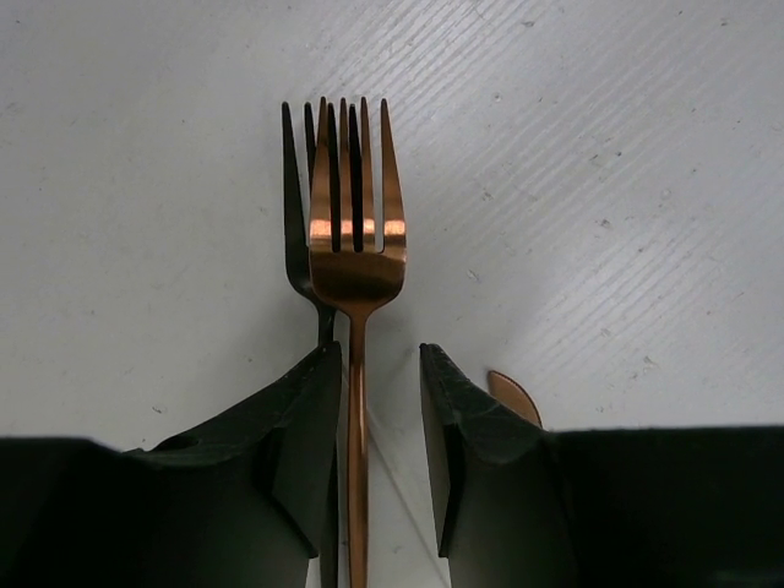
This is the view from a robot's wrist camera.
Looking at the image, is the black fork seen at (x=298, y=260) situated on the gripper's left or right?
left
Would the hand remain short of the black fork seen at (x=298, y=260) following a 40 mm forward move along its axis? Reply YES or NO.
NO
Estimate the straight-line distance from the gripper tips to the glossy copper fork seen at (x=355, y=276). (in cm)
around 2.7 cm
